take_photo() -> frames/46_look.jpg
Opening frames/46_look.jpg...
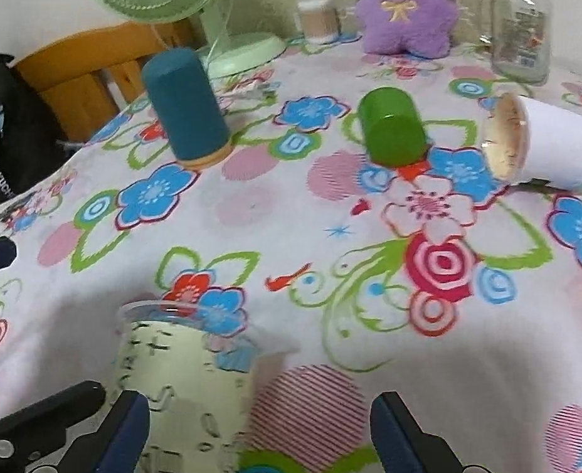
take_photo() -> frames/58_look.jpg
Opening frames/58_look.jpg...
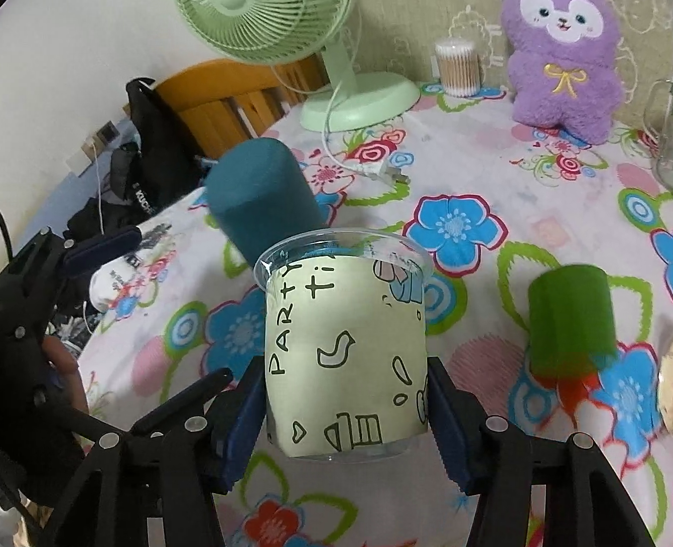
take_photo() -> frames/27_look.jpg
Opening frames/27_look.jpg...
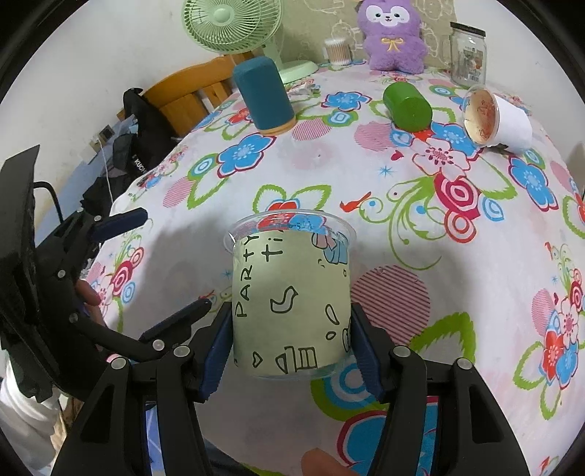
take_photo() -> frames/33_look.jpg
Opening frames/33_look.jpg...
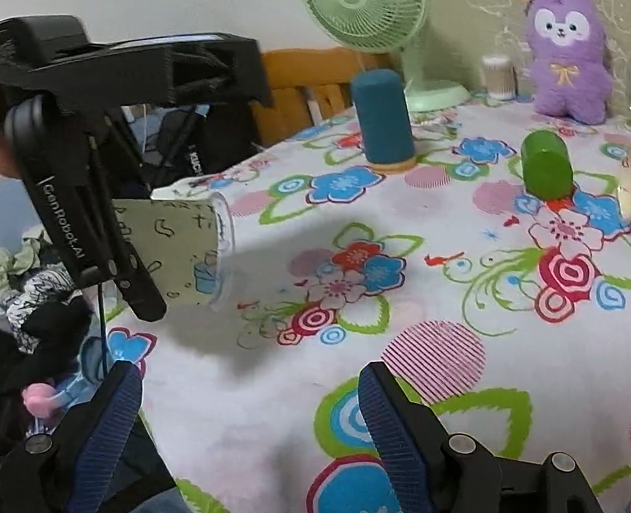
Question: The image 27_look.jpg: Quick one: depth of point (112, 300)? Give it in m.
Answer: 0.217 m.

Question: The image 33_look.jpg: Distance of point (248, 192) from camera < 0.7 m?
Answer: Yep.

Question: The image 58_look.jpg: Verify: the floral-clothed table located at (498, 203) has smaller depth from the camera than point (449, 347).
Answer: Nope.

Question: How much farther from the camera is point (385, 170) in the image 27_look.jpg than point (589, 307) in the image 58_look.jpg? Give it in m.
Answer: 0.082 m.

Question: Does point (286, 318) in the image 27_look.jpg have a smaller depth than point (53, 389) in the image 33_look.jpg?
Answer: Yep.

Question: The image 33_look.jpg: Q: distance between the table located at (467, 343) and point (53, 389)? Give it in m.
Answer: 0.803 m.

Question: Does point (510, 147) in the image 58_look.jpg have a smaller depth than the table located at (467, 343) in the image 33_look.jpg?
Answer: Nope.

